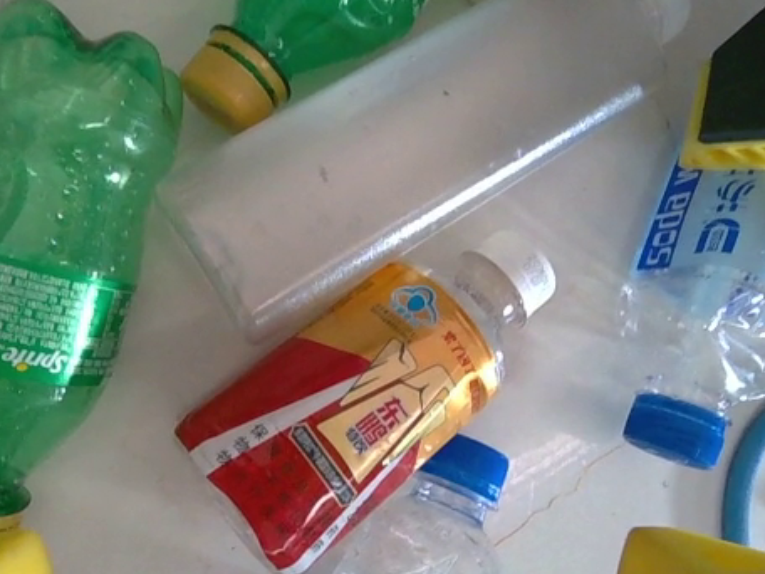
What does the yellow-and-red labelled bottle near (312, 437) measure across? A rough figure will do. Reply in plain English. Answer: The yellow-and-red labelled bottle near (312, 437): about 2 inches.
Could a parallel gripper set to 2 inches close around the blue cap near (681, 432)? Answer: yes
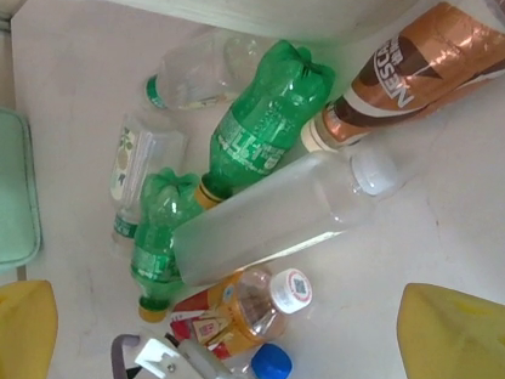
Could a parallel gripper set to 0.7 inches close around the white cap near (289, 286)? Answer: no
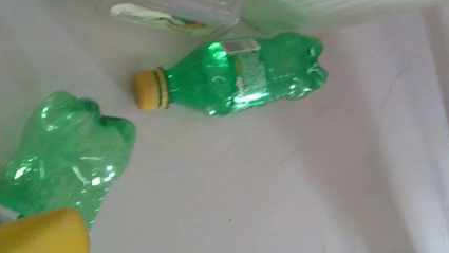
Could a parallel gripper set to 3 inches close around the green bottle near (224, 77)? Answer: yes
